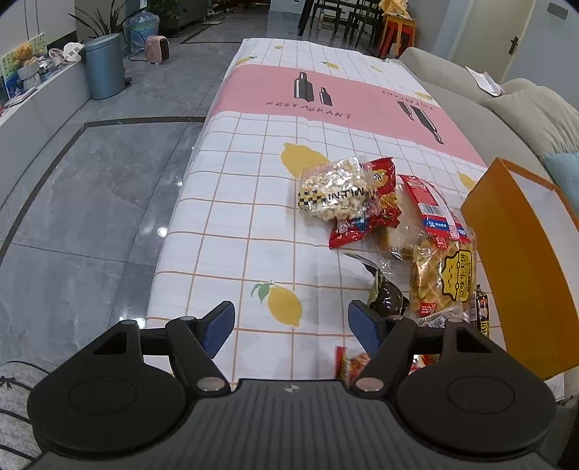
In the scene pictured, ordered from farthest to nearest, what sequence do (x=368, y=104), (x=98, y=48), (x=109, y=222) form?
(x=98, y=48), (x=109, y=222), (x=368, y=104)

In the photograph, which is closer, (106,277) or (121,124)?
(106,277)

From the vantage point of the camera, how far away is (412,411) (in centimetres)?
4.7

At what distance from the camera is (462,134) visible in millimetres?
547

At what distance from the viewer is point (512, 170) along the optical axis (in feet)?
0.949

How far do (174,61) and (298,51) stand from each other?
1.426 meters

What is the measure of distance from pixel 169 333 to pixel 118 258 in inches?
27.89

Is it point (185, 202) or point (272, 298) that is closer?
point (272, 298)

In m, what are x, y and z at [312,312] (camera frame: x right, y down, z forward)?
(0.020, 0.063, 0.236)

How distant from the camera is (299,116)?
428mm

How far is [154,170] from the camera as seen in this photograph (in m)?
0.853

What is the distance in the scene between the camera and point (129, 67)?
147.3 cm

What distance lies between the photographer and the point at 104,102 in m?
1.134

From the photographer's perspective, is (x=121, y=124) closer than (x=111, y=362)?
No

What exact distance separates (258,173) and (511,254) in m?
0.331

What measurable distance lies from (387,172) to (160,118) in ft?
3.791

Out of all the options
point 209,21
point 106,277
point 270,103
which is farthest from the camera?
point 209,21

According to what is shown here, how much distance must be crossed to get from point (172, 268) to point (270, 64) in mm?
605

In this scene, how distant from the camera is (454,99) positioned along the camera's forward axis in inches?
29.14

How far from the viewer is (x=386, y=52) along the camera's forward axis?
7.118ft

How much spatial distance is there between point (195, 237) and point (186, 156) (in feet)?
2.546

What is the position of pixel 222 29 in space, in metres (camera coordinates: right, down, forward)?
(-0.786, -2.465, 2.341)

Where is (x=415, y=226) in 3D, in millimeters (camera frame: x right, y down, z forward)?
(127, -16, 256)
